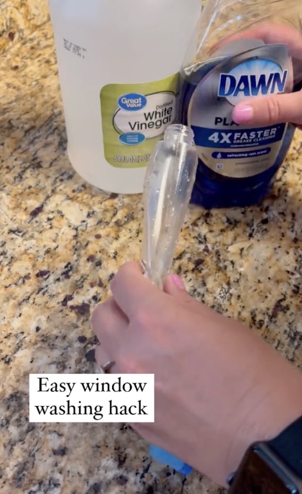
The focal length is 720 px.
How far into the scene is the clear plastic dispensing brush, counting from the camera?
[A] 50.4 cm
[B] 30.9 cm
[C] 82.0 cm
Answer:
A
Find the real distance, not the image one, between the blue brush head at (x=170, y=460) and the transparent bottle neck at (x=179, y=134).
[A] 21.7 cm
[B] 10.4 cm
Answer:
A
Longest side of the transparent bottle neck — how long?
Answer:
2.0 cm
